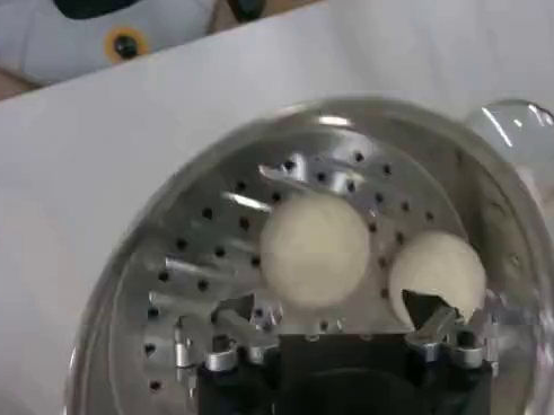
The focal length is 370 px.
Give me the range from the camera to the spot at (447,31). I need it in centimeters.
45.7 centimetres
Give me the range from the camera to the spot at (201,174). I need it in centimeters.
23.3 centimetres
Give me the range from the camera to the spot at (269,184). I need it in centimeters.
25.1 centimetres
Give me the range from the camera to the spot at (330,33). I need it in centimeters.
41.8 centimetres
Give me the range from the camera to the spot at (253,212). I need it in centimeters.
24.9 centimetres
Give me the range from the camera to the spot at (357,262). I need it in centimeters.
22.8 centimetres
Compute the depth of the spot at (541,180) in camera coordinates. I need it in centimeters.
49.8 centimetres
